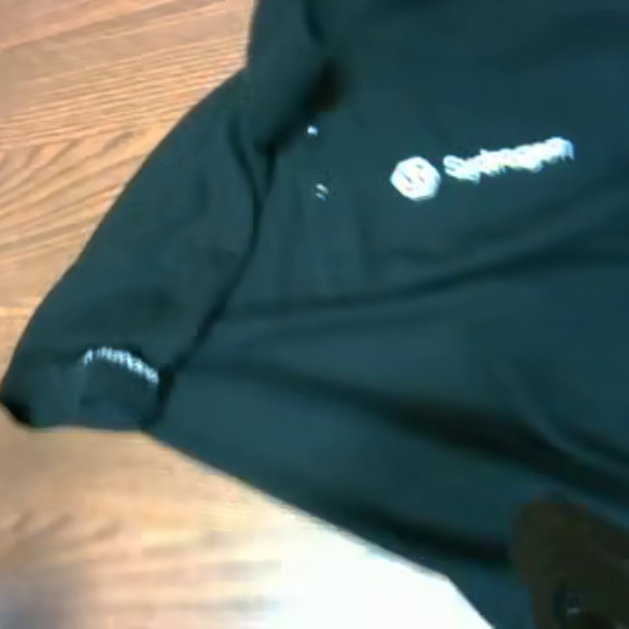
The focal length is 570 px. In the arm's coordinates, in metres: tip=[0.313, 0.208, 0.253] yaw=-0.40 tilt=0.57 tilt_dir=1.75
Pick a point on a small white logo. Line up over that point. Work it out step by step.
Small white logo: at (479, 166)
Where the gripper would land: (393, 387)
Error right in the picture ~ 0.048 m
Error up in the picture ~ 0.130 m
Picture right, in the arm's axes = (cos(yaw), sin(yaw)) = (cos(-0.40), sin(-0.40)) = (0.921, -0.389)
Picture up, in the arm's axes = (-sin(yaw), cos(yaw)) = (0.389, 0.921)
Move = error right * picture right + error up * picture up = 0.048 * (0.921, -0.389) + 0.130 * (0.389, 0.921) = (0.095, 0.101) m
New position = tip + move = (0.313, 0.208) + (0.095, 0.101) = (0.408, 0.309) m
Length of the move = sqrt(0.095**2 + 0.101**2) = 0.139 m
Lined up before the move (within 0.02 m)? 0.139 >= 0.02, so no
